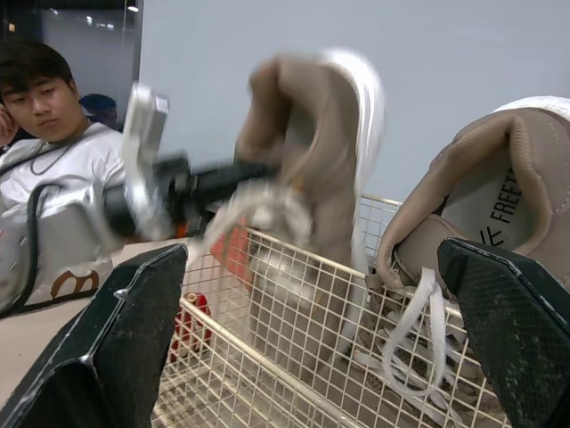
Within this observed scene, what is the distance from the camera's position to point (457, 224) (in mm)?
193

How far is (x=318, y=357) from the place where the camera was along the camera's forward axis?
0.819ft

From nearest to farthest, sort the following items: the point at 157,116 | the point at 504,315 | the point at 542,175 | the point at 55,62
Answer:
the point at 504,315
the point at 542,175
the point at 157,116
the point at 55,62

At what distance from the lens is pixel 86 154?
0.916 meters

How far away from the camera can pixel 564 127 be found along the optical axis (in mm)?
145

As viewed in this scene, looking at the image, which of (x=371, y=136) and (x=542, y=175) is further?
(x=371, y=136)

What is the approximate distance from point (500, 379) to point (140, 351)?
0.076 m

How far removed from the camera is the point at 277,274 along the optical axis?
0.849 ft

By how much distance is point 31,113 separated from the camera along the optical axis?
0.888 m

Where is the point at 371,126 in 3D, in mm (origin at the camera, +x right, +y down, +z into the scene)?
(60, -63, 238)

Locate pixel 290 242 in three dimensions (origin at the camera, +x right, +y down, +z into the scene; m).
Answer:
(0.004, 0.018, 0.249)

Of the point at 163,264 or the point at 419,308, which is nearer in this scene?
the point at 163,264

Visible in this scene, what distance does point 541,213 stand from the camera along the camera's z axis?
0.147 m

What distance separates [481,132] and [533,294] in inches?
4.57

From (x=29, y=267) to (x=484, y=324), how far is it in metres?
0.263

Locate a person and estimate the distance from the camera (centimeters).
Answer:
(53, 134), 91.4 centimeters

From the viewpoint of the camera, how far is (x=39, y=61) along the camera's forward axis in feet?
2.848

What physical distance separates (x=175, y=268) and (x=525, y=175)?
144 mm
